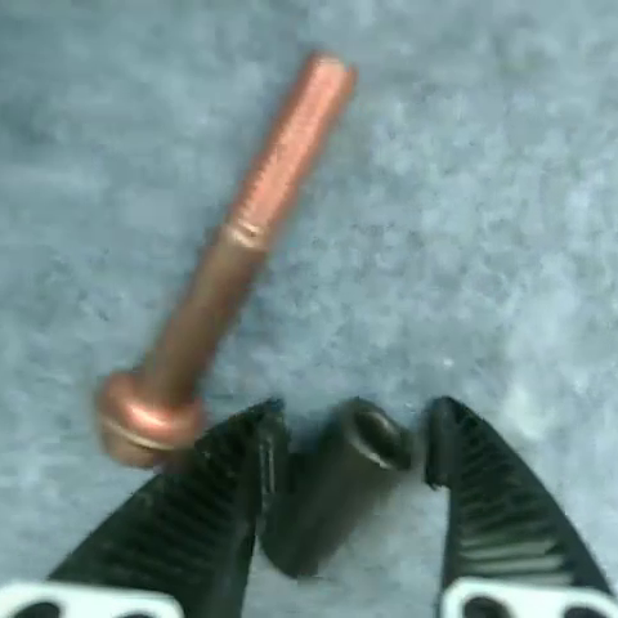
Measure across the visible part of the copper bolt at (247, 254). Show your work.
Physical size ≈ 7.3 cm
Endpoints: (118, 461), (353, 87)
Size in the image = √((353 - 118)² + (461 - 87)²) = 442 px
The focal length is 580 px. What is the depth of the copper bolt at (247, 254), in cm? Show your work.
Distance from the camera = focal length · physical size / size in the image = 580 · 7.3 / 442 = 9.6 cm
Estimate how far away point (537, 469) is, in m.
0.126
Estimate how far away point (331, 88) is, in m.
0.084
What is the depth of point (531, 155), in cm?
9.5
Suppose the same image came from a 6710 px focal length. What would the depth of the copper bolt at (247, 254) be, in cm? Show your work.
Distance from the camera = focal length · physical size / size in the image = 6710 · 7.3 / 442 = 110.8 cm
